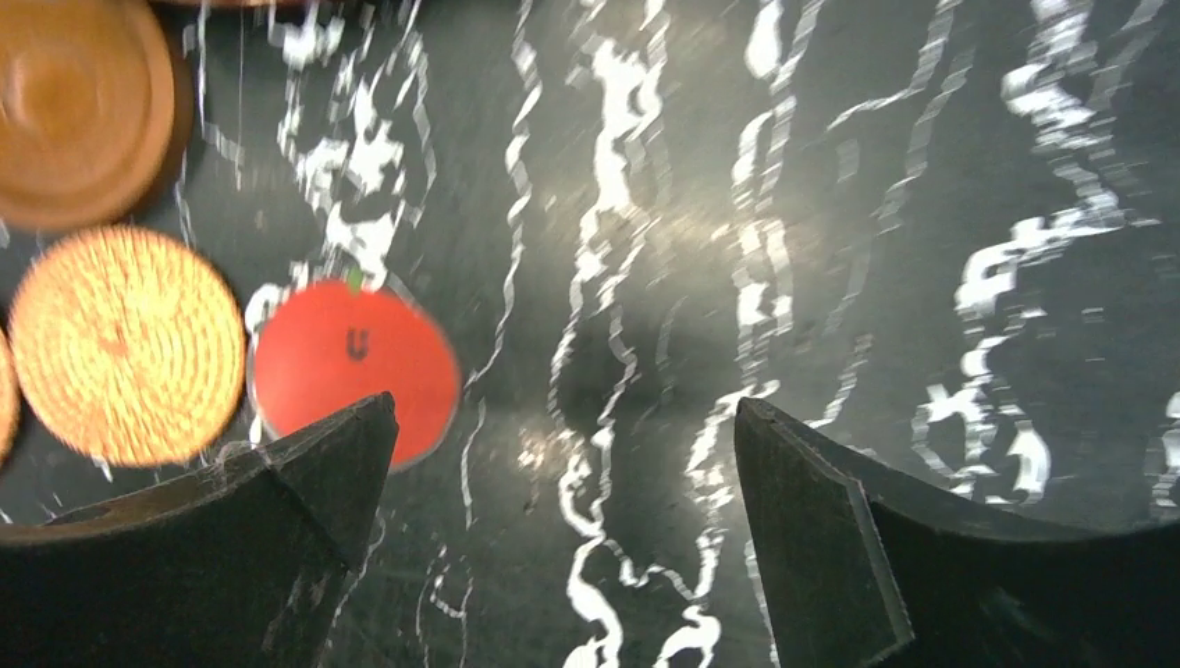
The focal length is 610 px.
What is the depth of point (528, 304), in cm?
24.3
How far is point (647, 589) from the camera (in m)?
0.249
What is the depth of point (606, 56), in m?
0.234
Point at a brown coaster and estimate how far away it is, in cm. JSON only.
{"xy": [128, 330], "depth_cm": 24.6}
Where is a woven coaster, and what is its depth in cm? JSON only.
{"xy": [10, 397], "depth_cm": 25.3}
